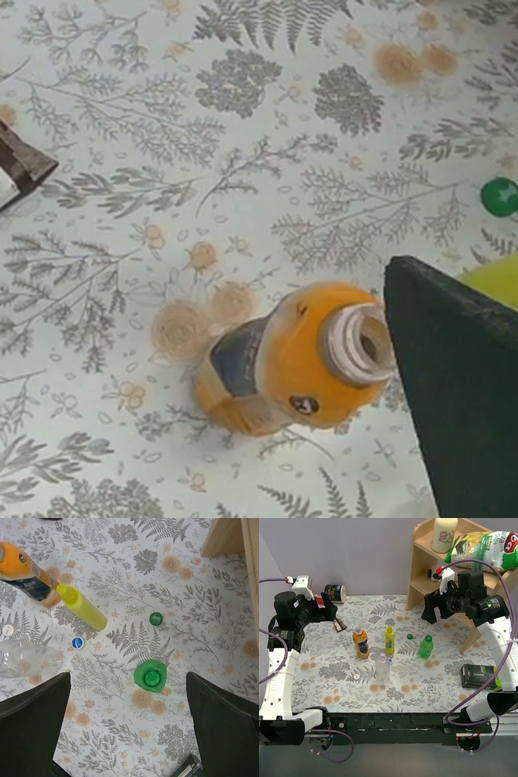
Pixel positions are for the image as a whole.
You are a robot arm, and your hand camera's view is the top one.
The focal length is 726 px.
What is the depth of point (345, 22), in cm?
60.4
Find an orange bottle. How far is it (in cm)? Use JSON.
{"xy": [296, 356], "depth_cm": 30.9}
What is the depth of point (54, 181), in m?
0.51
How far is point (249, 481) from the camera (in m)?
0.46
